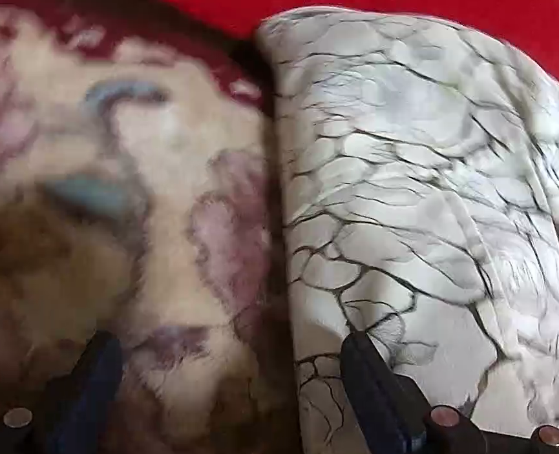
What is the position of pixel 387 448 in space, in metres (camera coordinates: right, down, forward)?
(0.024, 0.047, 0.073)

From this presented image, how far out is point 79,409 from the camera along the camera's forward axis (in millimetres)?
67

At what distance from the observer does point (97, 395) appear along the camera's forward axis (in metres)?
0.077

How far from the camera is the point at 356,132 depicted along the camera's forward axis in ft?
0.543

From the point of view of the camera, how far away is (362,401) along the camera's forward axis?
0.292ft

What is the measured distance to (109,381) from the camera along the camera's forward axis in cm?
8.4

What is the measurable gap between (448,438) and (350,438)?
0.125 ft

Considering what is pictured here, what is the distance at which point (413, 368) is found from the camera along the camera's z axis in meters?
0.108

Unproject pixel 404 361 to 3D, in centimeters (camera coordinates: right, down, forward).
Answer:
(3.8, 3.9, 10.9)

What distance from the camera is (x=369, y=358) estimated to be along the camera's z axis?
3.69 inches

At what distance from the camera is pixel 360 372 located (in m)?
0.092

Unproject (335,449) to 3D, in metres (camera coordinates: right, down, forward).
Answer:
(0.017, 0.061, 0.097)

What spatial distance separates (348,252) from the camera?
0.132 metres
